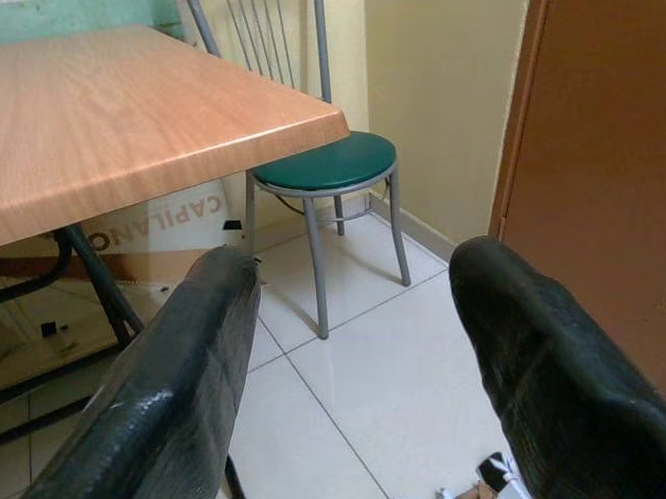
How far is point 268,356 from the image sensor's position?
1.016 metres

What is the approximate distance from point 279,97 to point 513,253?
0.319 metres

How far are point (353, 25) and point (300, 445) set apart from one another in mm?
1051

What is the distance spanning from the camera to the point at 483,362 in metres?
0.088

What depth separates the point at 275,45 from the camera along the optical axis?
107.6 centimetres

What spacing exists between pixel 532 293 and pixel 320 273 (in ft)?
2.978

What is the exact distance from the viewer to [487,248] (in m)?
0.090

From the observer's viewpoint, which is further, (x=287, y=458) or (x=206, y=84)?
(x=287, y=458)

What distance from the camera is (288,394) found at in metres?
0.942

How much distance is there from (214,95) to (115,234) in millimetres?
842

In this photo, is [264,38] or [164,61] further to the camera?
[264,38]

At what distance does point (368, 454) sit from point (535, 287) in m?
0.869

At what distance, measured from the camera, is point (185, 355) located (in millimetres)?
61

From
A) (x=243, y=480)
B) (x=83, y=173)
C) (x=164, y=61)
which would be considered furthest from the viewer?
(x=243, y=480)

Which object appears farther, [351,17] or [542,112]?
[351,17]

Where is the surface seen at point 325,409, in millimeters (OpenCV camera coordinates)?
(-16, 342, 912)

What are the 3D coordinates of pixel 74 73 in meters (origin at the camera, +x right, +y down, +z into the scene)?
(-0.330, -0.225, 0.541)

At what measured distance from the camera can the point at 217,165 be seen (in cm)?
29.4

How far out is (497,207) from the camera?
100.4cm

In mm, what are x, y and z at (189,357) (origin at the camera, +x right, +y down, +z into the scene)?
(-20, 15, 61)

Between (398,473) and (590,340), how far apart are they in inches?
34.05

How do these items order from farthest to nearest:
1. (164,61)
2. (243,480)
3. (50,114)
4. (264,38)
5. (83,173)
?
(264,38)
(243,480)
(164,61)
(50,114)
(83,173)

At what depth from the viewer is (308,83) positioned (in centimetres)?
116.6
